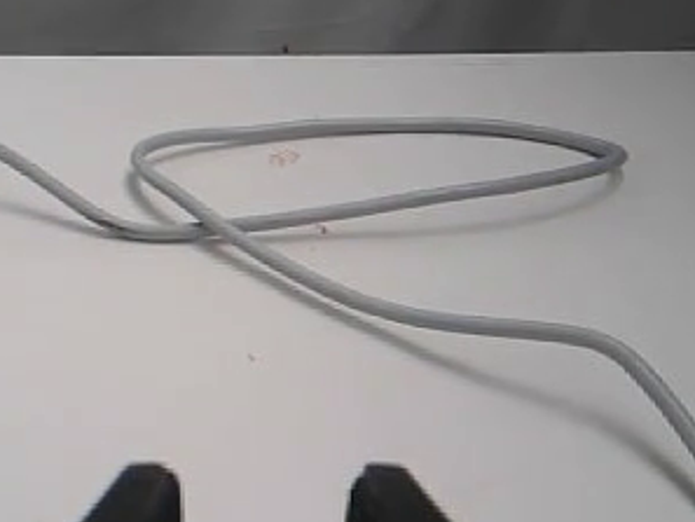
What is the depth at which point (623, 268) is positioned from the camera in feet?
1.672

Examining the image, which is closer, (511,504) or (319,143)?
(511,504)

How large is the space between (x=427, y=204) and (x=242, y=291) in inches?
4.46

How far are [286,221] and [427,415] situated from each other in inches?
5.36

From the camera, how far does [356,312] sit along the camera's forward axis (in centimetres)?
46.9

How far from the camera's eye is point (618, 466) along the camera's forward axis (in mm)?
403

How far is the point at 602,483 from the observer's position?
39.5cm

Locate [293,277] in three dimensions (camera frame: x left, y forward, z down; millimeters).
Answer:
(22, 477, 7)

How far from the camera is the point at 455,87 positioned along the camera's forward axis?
0.658m

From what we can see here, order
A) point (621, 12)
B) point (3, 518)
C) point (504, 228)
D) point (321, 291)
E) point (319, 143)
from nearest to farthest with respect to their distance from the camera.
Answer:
point (3, 518) < point (321, 291) < point (504, 228) < point (319, 143) < point (621, 12)

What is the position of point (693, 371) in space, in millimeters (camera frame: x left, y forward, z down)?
(-131, 452, 42)

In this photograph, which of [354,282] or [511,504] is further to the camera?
[354,282]

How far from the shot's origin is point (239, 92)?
64.0 cm

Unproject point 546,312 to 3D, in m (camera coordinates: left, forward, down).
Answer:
(-0.081, 0.479, 0.021)

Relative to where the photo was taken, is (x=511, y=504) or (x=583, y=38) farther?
(x=583, y=38)

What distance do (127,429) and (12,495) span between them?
48 mm

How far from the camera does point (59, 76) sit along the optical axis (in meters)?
0.646

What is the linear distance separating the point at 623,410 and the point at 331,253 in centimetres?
14.4

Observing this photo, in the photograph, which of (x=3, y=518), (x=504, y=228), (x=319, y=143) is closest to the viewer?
(x=3, y=518)

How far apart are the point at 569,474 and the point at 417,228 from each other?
16.3 centimetres

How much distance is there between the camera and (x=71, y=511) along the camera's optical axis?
36.5cm

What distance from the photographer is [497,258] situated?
20.12 inches

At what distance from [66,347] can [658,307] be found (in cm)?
24.0
